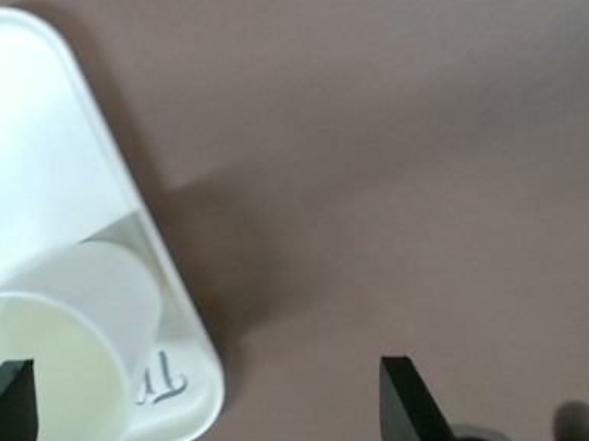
how far do the fingers have to go forward to get to the cup at pixel (x=80, y=315)
(Unit: millimeters) About 36 mm
Determine the lateral and vertical displacement of the end effector required to align it with the cup at pixel (x=80, y=315) in the gripper's own frame. (Unit: millimeters) 45 mm to the left, 1 mm up
